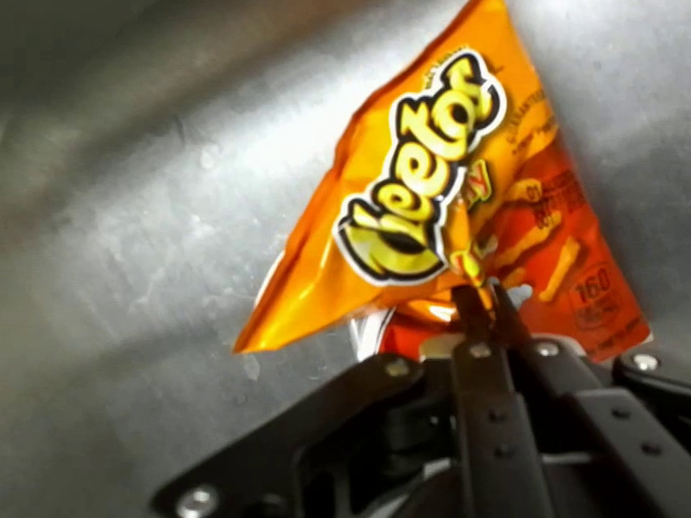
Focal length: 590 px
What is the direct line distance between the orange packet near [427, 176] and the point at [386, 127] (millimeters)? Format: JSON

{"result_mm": 16}

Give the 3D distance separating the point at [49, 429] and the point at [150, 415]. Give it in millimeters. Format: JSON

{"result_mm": 39}

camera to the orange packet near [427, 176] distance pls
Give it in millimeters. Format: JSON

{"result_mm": 152}

